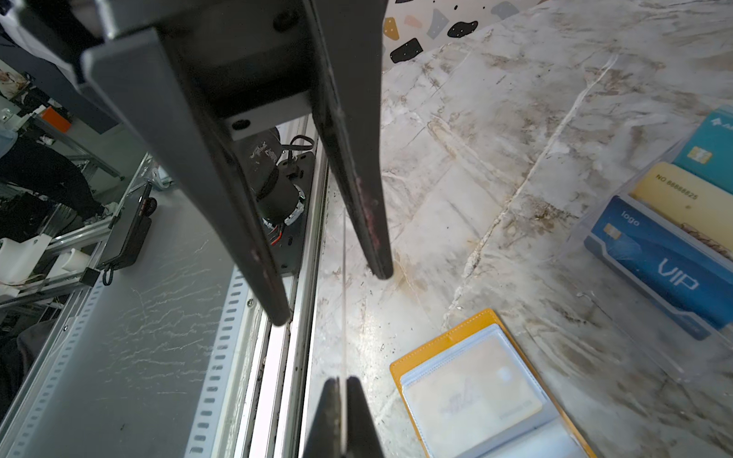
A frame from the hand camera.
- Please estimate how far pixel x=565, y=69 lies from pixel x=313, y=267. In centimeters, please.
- about 37.4cm
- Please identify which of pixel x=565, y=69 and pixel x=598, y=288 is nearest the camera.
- pixel x=598, y=288
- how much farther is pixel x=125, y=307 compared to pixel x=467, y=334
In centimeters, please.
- about 21.6cm
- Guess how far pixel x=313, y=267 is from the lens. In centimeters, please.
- about 38.5cm
